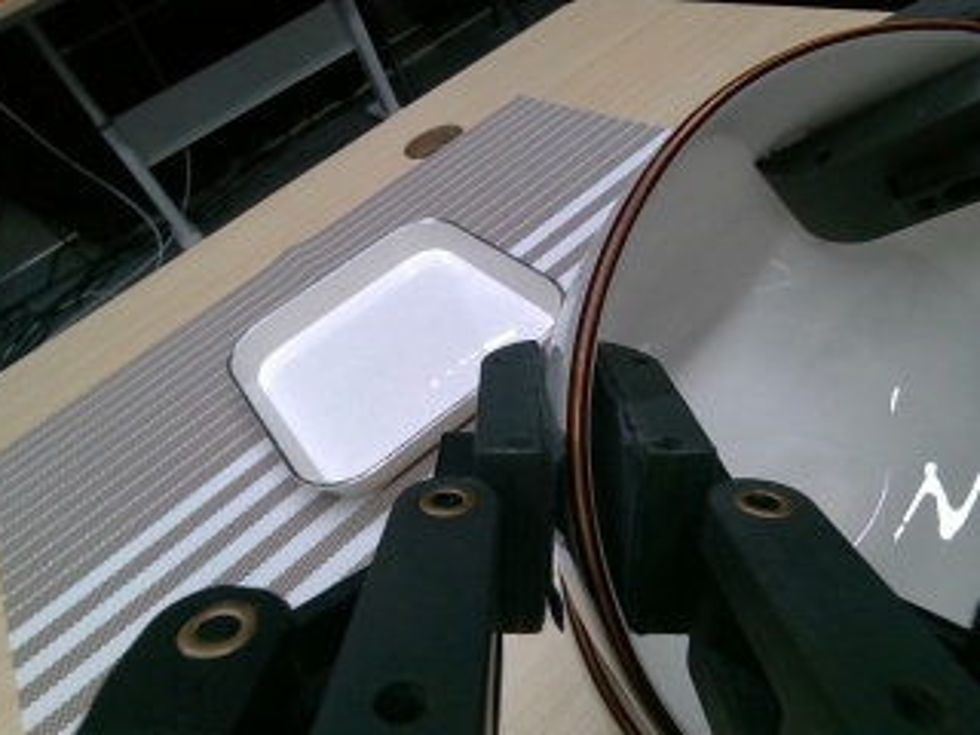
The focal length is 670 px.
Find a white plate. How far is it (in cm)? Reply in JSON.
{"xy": [356, 362], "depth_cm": 35.6}
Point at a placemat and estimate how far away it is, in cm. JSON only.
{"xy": [148, 503], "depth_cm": 33.1}
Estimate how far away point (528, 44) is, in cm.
60.2
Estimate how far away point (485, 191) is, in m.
0.441
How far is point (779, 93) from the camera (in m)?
0.094
